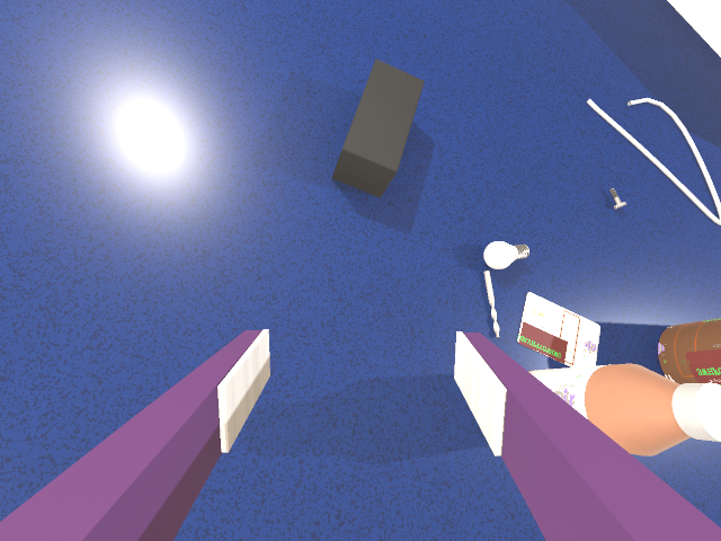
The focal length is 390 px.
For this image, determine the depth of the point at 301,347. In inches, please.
12.3
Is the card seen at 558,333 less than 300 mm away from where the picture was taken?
no
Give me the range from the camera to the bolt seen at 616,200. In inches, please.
17.3
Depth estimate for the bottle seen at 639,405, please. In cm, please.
23.1
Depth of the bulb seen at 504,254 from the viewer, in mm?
356
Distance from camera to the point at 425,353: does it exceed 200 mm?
yes
